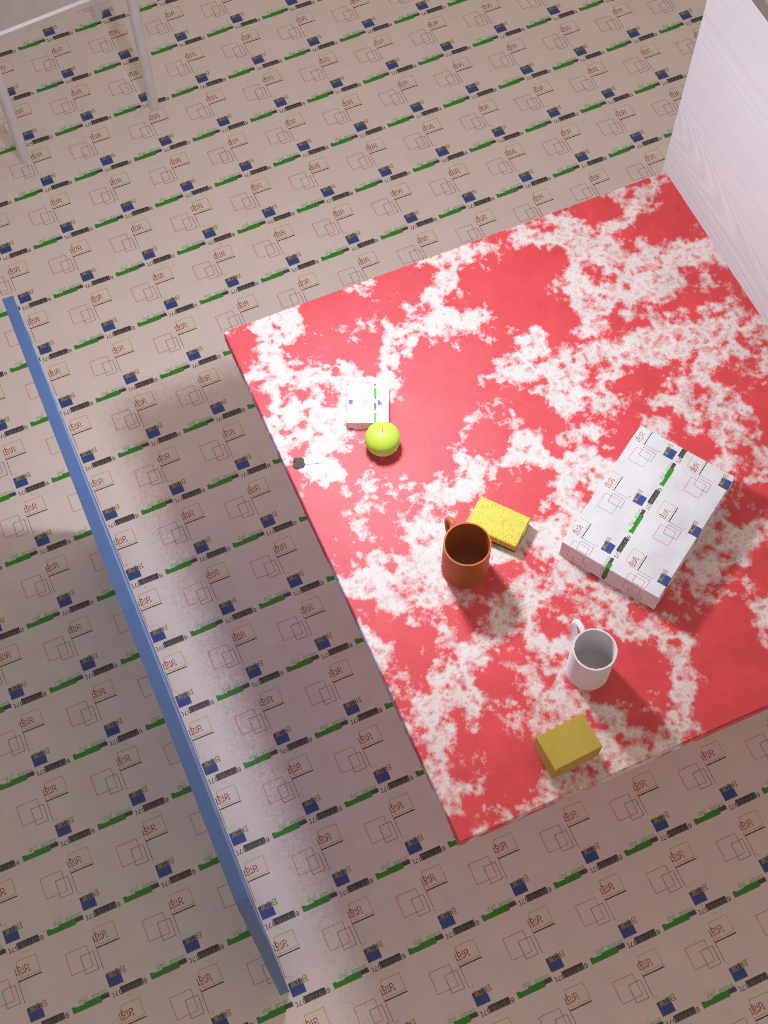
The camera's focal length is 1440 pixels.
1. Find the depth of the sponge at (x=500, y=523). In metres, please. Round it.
Around 2.6 meters.
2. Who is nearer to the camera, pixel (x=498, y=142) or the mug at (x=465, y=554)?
That's the mug at (x=465, y=554).
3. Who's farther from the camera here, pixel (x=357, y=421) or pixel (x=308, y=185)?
It's pixel (x=308, y=185).
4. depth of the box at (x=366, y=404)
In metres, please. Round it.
2.8 meters.
